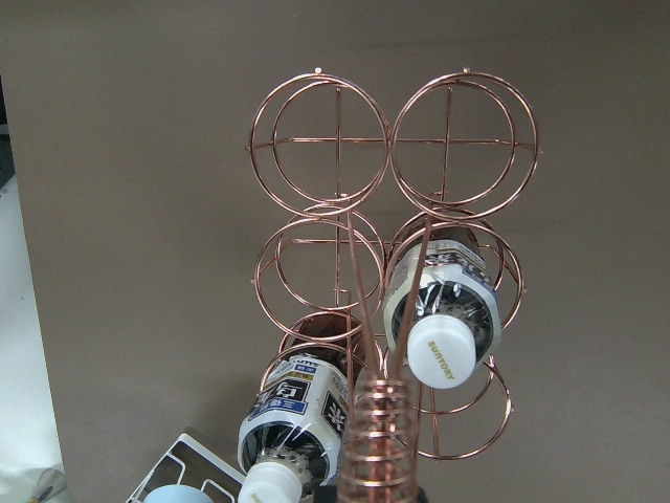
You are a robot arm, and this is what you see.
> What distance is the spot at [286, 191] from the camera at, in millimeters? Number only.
488
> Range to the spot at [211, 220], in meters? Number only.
0.497
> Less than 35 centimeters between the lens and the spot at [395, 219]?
Nope.
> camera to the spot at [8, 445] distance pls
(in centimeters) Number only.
66.2
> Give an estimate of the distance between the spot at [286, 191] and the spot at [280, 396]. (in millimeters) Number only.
227
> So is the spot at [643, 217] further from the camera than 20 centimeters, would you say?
Yep.
